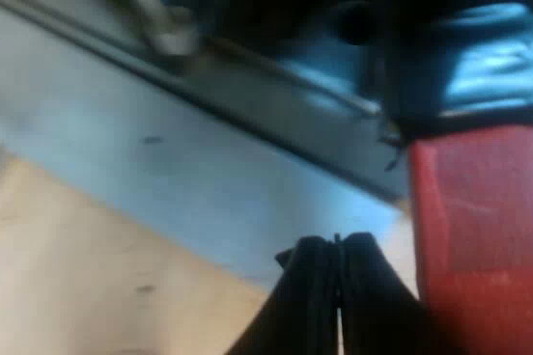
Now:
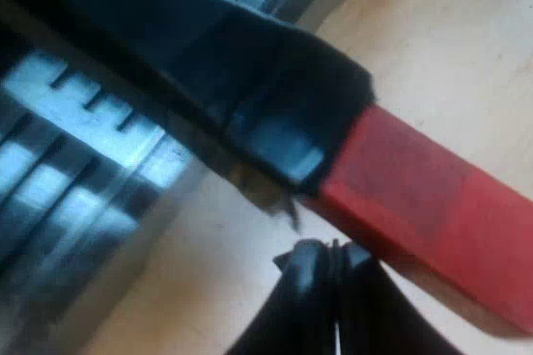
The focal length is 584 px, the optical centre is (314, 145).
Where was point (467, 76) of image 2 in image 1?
out of view
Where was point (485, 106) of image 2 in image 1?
out of view
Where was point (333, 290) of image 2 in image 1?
on the gripper
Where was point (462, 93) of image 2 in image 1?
out of view
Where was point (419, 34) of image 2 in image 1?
out of view
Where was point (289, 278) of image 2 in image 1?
on the gripper
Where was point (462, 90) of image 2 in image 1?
out of view
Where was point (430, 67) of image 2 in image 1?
out of view
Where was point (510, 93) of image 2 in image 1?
out of view
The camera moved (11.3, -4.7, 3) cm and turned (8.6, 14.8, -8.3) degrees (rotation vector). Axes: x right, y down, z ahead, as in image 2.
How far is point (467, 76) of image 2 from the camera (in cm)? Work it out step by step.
Same point in image 1: out of view, so can't triangulate
Depth ~ 29.3 cm
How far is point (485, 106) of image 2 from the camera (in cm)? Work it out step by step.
Same point in image 1: out of view, so can't triangulate
Depth ~ 29.0 cm
